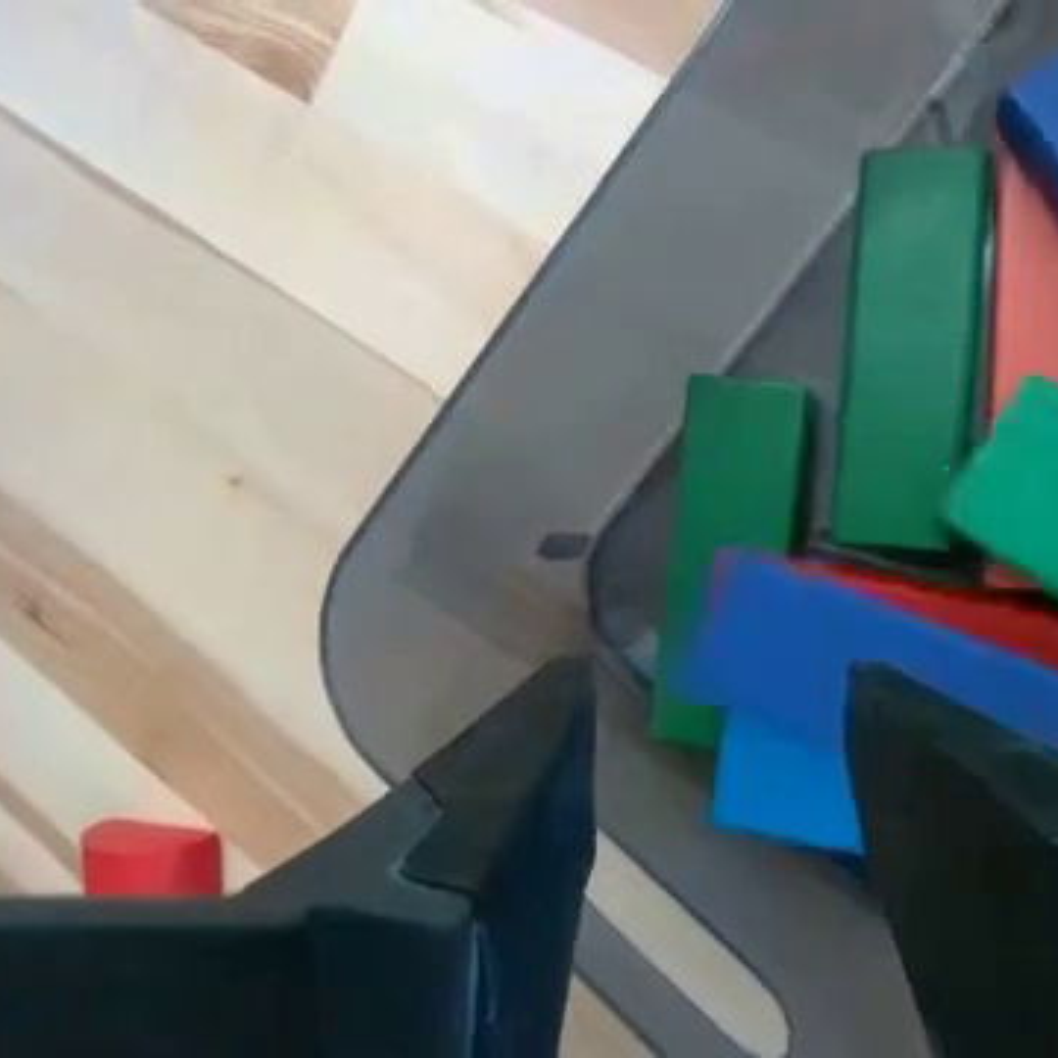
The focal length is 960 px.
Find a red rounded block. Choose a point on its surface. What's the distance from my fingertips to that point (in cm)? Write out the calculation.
Where the fingertips would meet: at (724, 699), depth ≈ 10.9 cm
Red rounded block: at (145, 856), depth ≈ 24.2 cm
Forward = object depth - fingertip depth = 24.2 - 10.9 = 13.3 cm
Right of the fingertips ≈ -13.5 cm
Down from the fingertips ≈ 6.3 cm
Straight-line distance = √(forward² + right² + down²) = √(13.3² + (-13.5)² + 6.3²) = 20.0 cm
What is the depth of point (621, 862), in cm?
21.9
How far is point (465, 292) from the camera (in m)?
0.23
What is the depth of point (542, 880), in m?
0.08
